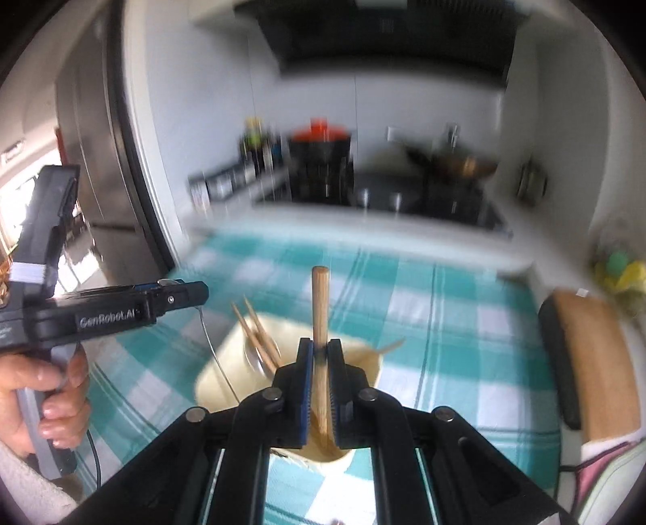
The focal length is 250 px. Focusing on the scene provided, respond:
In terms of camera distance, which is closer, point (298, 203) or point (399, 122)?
point (298, 203)

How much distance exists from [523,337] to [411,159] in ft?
1.85

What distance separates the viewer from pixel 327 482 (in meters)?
0.23

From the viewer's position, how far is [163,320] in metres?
0.45

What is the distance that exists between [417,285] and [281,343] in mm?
320

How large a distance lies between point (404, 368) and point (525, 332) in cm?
27.1

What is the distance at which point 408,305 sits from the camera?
44.0 cm

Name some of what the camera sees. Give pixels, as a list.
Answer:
- wooden stick (320, 307)

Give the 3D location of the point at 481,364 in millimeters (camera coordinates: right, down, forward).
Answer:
(264, 137, 322)

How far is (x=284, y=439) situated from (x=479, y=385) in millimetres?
363

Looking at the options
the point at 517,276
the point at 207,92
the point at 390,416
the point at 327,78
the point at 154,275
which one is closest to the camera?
the point at 390,416

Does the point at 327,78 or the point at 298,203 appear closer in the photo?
the point at 298,203

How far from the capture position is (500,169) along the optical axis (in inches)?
29.52

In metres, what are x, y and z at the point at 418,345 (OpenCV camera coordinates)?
(0.162, 0.108, 0.370)

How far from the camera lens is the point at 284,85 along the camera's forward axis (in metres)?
0.84

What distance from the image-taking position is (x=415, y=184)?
0.79 metres

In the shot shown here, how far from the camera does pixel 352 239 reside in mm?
568

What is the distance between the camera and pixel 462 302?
16.89 inches
